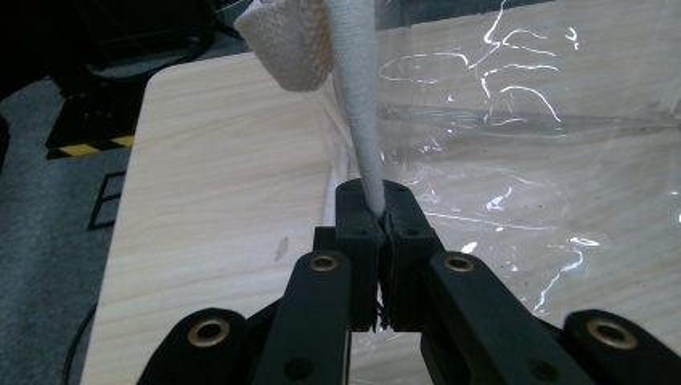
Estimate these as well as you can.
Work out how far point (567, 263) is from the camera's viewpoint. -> approx. 198 mm
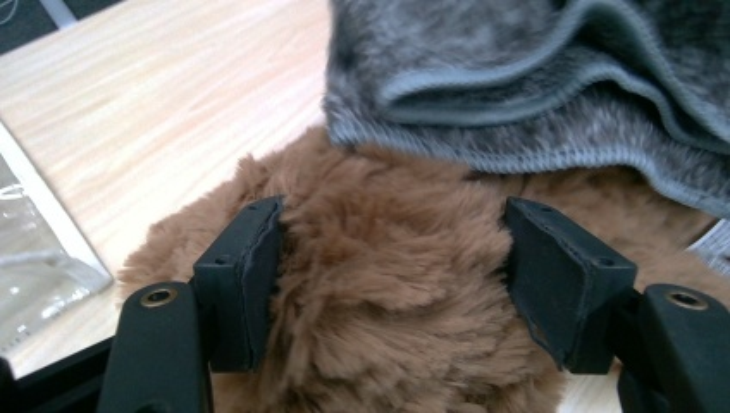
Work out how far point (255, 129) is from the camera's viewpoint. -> approx. 260 mm
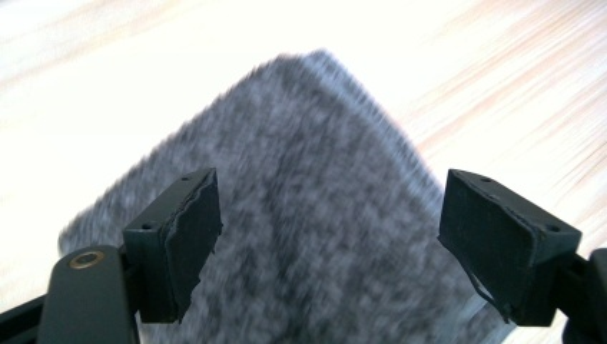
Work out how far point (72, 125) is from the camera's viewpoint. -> approx. 160 mm
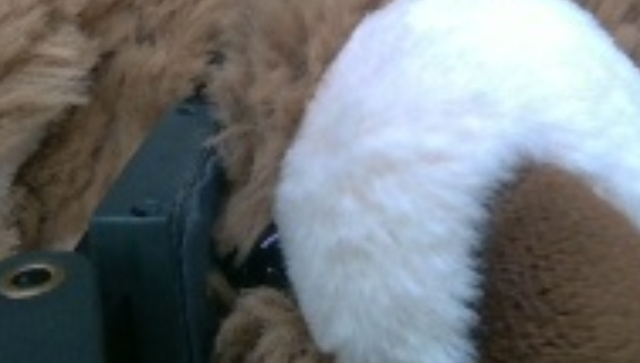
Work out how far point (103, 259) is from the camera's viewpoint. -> approx. 78 mm
